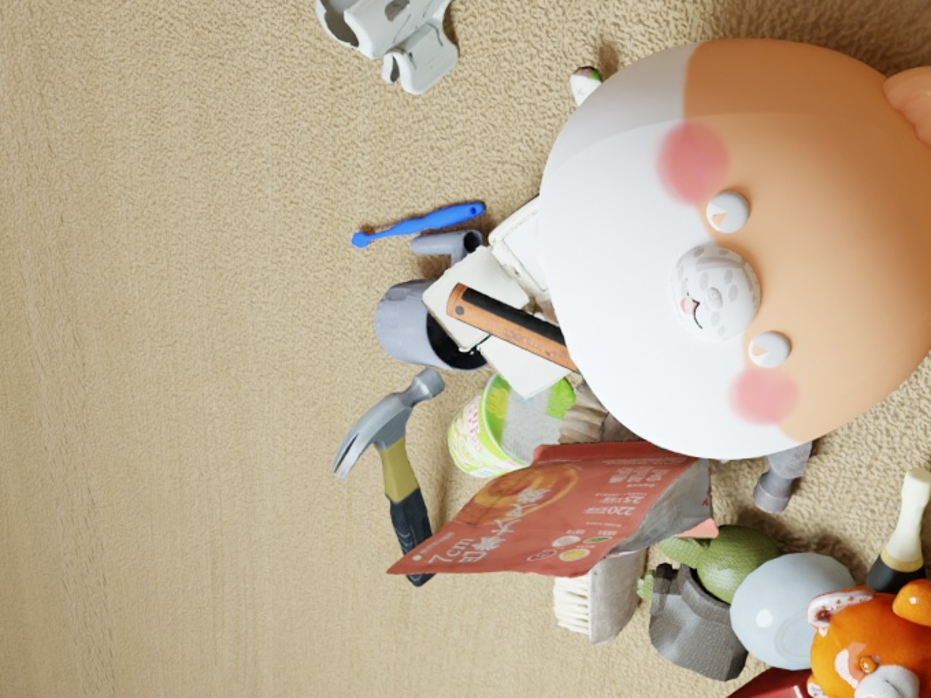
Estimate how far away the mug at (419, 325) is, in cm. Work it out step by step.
Edges: (430, 232), (430, 368)
Physical size across the view ≈ 12.2 cm
Apparent size = 368 - 232 = 136 px
Focal length ≈ 1260 px
Distance from the camera = focal length * physical size / apparent size = 1260 * 12.2 / 136 = 113.0 cm
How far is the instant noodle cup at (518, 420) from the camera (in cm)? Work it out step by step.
Edges: (449, 427), (560, 427)
Physical size across the view ≈ 10.1 cm
Apparent size = 560 - 449 = 111 px
Distance from the camera = focal length * physical size / apparent size = 1260 * 10.1 / 111 = 114.6 cm
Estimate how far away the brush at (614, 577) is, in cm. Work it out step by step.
Edges: (600, 402), (590, 642)
Physical size across the view ≈ 21.3 cm
Apparent size = sqrt((600 - 590)^2 + (642 - 402)^2) = 240 px
Distance from the camera = focal length * physical size / apparent size = 1260 * 21.3 / 240 = 111.8 cm
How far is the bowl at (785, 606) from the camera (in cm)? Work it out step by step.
Edges: (814, 552), (757, 658)
Physical size across the view ≈ 9.6 cm
Apparent size = sqrt((814 - 757)^2 + (658 - 552)^2) = 120 px
Distance from the camera = focal length * physical size / apparent size = 1260 * 9.6 / 120 = 100.8 cm
